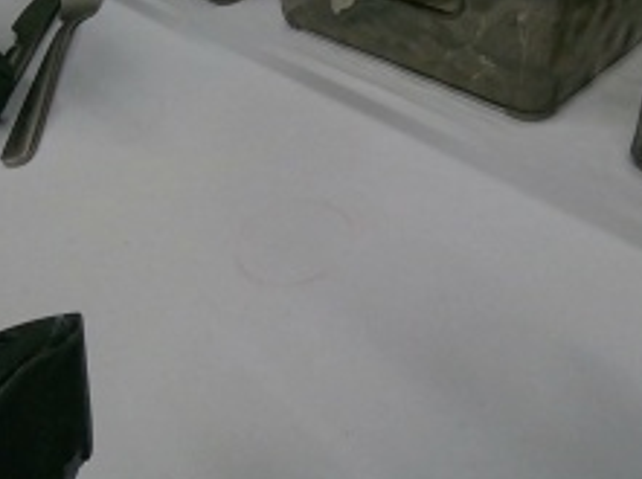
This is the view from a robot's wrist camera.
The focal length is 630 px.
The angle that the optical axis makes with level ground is 44°.
